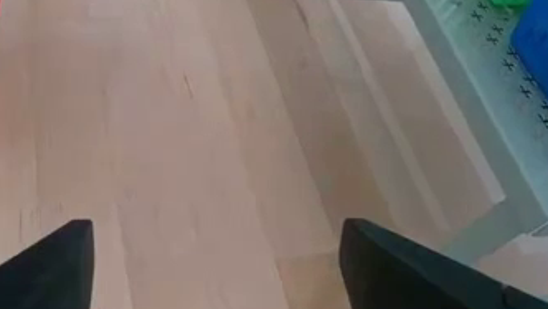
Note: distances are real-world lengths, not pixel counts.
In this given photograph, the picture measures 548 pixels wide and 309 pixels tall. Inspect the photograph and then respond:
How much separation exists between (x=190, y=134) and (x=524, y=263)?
0.252 m

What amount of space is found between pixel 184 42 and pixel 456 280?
0.369 meters

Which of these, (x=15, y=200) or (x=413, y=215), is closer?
(x=15, y=200)

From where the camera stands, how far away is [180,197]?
0.343 meters

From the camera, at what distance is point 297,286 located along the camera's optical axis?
33.9 cm

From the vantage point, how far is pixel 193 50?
420 mm

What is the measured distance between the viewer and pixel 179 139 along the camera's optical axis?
368mm

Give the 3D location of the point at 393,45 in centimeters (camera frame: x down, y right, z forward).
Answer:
(-9.8, 10.4, 50.9)

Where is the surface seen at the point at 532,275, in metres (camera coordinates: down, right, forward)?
(0.084, 0.176, 0.411)

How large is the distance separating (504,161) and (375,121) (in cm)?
21.1

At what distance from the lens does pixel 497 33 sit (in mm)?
281

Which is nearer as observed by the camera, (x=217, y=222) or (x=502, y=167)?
(x=502, y=167)

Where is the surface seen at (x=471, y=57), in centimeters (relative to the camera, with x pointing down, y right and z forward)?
(-4.4, 8.7, 26.2)

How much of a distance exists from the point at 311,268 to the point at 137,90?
17.2 cm

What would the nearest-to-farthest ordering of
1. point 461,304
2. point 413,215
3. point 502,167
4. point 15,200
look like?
point 461,304, point 502,167, point 15,200, point 413,215

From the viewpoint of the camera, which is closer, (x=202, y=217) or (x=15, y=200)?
(x=15, y=200)

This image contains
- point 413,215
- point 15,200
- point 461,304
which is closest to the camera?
point 461,304

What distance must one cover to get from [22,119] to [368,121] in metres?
0.262

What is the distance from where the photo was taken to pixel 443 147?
1.495ft

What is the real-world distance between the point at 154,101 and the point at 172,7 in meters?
0.104

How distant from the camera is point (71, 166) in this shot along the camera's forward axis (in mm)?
326

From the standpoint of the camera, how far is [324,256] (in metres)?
0.357

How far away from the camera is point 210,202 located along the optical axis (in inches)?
13.73
